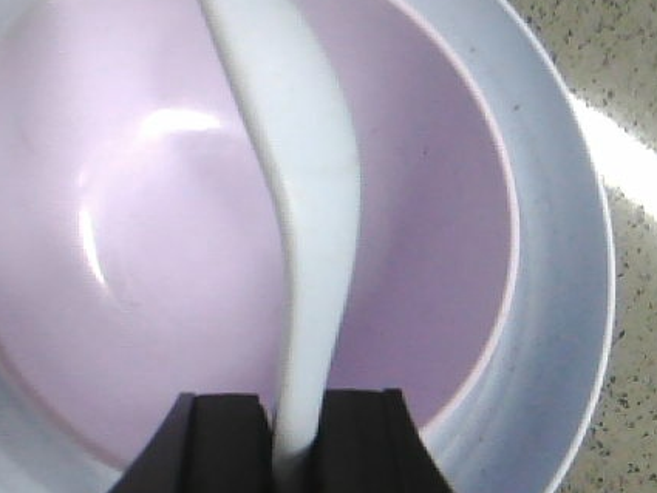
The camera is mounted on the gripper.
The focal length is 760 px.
* **can see the spoon:** Yes.
* **pixel (118, 455) camera depth (inches):** 6.2
* **depth at pixel (330, 459) (inches):** 3.7
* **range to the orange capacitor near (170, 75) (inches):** No orange capacitor in this image.
